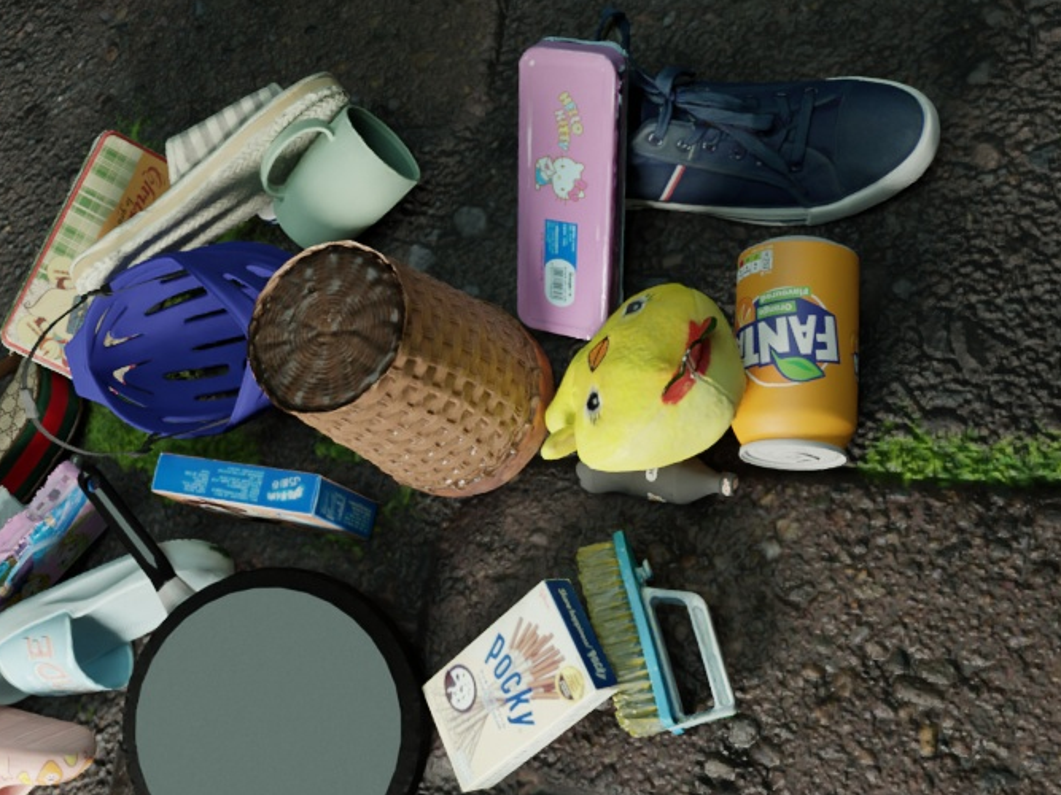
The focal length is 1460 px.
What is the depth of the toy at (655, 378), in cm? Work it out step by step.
Opposite edges: (557, 388), (745, 387)
Real size ≈ 12.4 cm
Apparent size = √((745 − 557)² + (388 − 387)²) = 188 px
Distance from the camera = focal length × real size ÷ apparent size = 1460 × 12.4 ÷ 188 = 96.3 cm
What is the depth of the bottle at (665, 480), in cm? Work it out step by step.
Opposite edges: (579, 484), (735, 480)
Real size ≈ 10.7 cm
Apparent size = √((735 − 579)² + (484 − 480)²) = 156 px
Distance from the camera = focal length × real size ÷ apparent size = 1460 × 10.7 ÷ 156 = 100.1 cm
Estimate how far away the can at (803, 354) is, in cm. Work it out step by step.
Opposite edges: (797, 236), (793, 471)
Real size ≈ 15.5 cm
Apparent size = √((797 − 793)² + (471 − 236)²) = 235 px
Distance from the camera = focal length × real size ÷ apparent size = 1460 × 15.5 ÷ 235 = 96.3 cm
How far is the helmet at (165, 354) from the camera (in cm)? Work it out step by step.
Opposite edges: (78, 393), (291, 256)
Real size ≈ 19.4 cm
Apparent size = √((291 − 78)² + (393 − 256)²) = 253 px
Distance from the camera = focal length × real size ÷ apparent size = 1460 × 19.4 ÷ 253 = 112.0 cm
